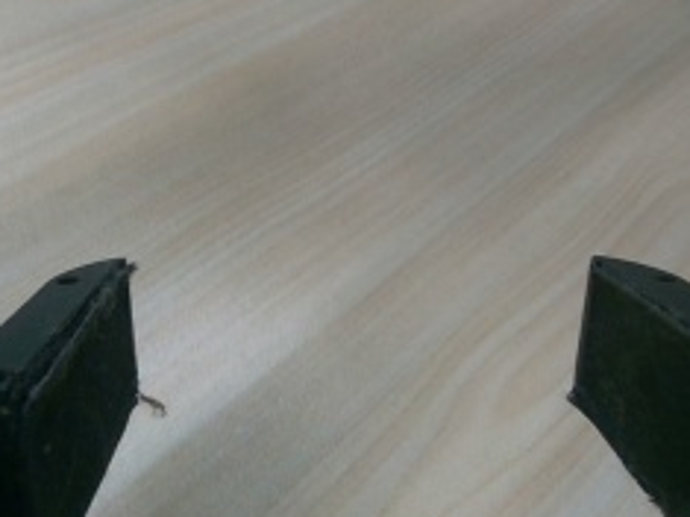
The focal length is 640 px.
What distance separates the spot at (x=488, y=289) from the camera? about 6.9 inches
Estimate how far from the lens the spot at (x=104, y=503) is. about 5.0 inches
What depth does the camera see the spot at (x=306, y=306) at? about 6.3 inches
